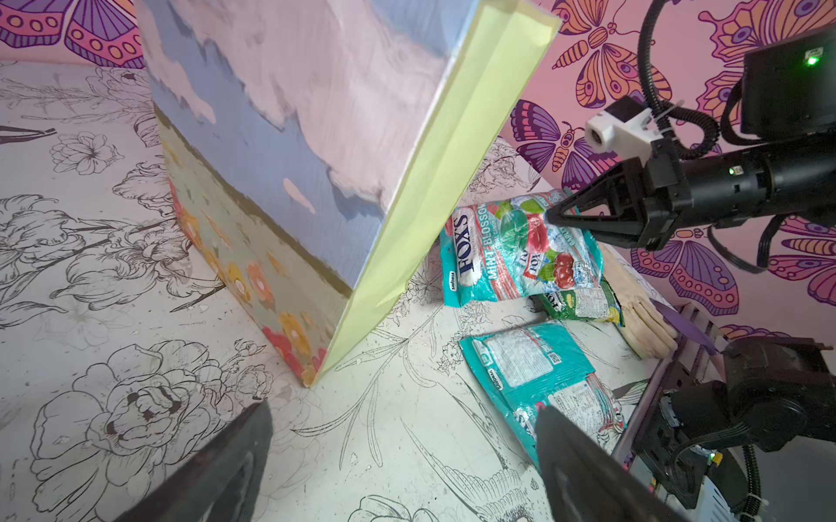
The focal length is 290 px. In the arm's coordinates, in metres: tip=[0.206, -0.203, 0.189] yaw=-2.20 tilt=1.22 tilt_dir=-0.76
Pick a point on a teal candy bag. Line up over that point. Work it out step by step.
Teal candy bag: at (509, 256)
Spot straight below the gripper: (321, 486)
Gap right in the image ~ 0.159 m
Gap up in the image ~ 0.191 m
Image right, in the arm's axes = (cos(yaw), sin(yaw)) = (cos(-2.20), sin(-2.20)) = (-0.589, -0.808)
Image up, in the arm's axes = (-sin(yaw), cos(yaw)) = (0.808, -0.589)
Move = gap right * image right + gap up * image up = 0.159 * (-0.589, -0.808) + 0.191 * (0.808, -0.589) = (0.061, -0.241) m
New position = tip + move = (0.206, -0.203) + (0.061, -0.241) = (0.267, -0.444) m
Length of the move = sqrt(0.061**2 + (-0.241)**2) = 0.249 m
Lined up before moving (within 0.02 m)? 0.249 >= 0.02, so no
